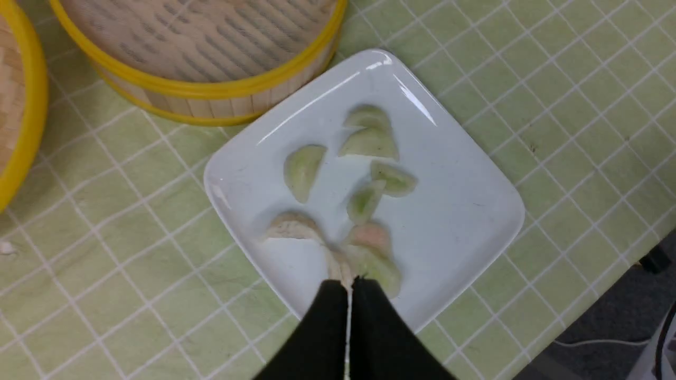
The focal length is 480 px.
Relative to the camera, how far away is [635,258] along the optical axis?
0.48 m

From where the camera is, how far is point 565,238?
474mm

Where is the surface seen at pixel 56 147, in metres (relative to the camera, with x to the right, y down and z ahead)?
(-0.255, -0.044, 0.430)

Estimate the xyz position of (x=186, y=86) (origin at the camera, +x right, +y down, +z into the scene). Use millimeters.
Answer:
(-123, -89, 385)

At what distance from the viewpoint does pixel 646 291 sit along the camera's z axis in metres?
1.27

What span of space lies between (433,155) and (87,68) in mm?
340

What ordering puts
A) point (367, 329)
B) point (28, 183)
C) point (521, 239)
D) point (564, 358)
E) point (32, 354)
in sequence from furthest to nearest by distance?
point (564, 358)
point (521, 239)
point (28, 183)
point (32, 354)
point (367, 329)

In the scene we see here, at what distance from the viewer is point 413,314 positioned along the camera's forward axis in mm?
428

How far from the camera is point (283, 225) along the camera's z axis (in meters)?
0.41

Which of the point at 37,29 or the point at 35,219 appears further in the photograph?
the point at 37,29

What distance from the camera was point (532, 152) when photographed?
1.618ft

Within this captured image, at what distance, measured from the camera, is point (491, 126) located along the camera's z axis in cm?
49.4

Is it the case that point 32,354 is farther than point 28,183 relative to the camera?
No

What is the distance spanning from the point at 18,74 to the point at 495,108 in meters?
0.43

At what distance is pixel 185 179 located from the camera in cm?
43.9

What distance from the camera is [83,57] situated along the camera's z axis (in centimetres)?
45.3

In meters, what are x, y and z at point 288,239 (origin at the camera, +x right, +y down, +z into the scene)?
(-0.047, 0.040, 0.431)

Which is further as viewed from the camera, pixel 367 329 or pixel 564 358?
pixel 564 358

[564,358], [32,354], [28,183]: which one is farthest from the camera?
[564,358]

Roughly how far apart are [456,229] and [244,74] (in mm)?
247

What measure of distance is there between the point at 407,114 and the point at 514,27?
0.17 meters

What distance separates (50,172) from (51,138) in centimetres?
3.2

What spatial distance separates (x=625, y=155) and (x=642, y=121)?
4.9 cm
